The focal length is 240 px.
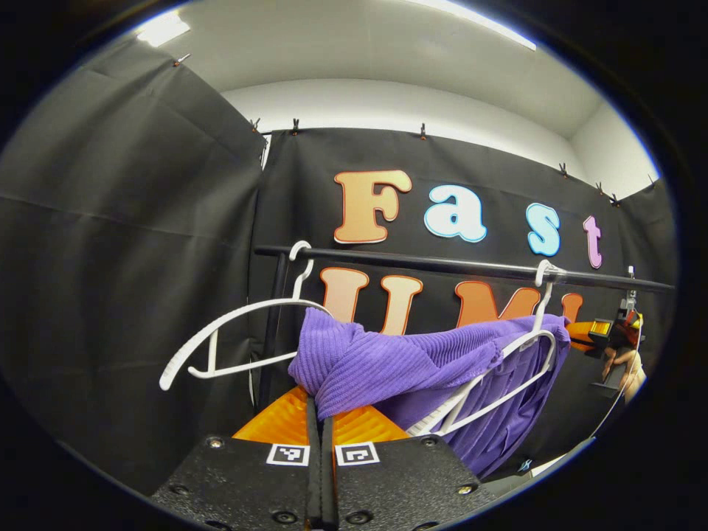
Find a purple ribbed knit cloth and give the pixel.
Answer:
[411,361]

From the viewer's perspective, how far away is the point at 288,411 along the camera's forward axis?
3.46 inches

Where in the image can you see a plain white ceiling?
[382,51]

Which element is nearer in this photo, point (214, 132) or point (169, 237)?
point (169, 237)

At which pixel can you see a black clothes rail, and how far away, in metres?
[441, 264], 0.254 metres

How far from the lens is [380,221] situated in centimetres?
75.8

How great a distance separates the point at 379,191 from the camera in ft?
2.571

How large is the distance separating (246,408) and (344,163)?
1131 millimetres

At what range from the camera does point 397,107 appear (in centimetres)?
96.1

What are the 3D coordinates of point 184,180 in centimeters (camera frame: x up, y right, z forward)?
(26.9, -44.6, 47.5)

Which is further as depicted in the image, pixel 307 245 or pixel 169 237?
pixel 169 237

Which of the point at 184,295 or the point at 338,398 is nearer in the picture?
the point at 338,398

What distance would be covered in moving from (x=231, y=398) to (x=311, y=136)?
121.8 centimetres

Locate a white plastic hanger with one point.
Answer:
(500,369)

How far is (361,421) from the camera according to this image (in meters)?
0.084

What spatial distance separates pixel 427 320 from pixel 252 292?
58.1 cm

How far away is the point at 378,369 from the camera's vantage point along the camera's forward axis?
10.8 cm

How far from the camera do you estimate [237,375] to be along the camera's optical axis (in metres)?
0.662

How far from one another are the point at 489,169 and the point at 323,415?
1.025 m

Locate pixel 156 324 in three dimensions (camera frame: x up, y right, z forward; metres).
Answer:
(-0.159, -0.454, 0.390)

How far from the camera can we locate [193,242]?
50.9 centimetres
